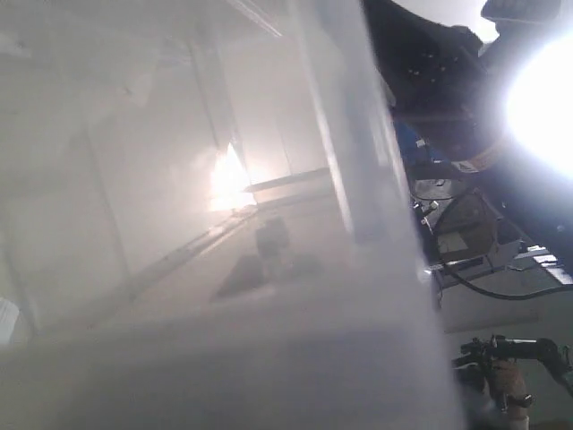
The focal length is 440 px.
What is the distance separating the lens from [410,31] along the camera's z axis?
28.1 cm
